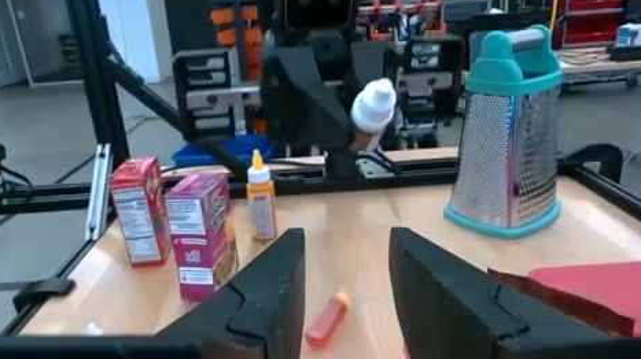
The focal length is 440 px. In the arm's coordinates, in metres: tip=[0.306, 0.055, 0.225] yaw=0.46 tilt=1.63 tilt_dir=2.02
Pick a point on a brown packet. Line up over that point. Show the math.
Brown packet: pixel (589, 311)
Where the gripper would land: below the picture
Gap right in the picture ≈ 0.138 m
Gap up in the picture ≈ 0.110 m
Picture right, in the arm's axes = (cos(yaw), sin(yaw)) = (cos(0.46), sin(0.46)) = (0.896, 0.444)
Picture up, in the arm's axes = (-sin(yaw), cos(yaw)) = (-0.444, 0.896)
Move = gap right × picture right + gap up × picture up = 0.138 × (0.896, 0.444) + 0.110 × (-0.444, 0.896) = (0.075, 0.160) m
Goal = tip + move = (0.306, 0.055) + (0.075, 0.160) = (0.381, 0.215) m
Length of the move = √(0.075² + 0.160²) = 0.177 m
Lined up to begin with (within 0.02 m)? 0.177 ≥ 0.02, so no
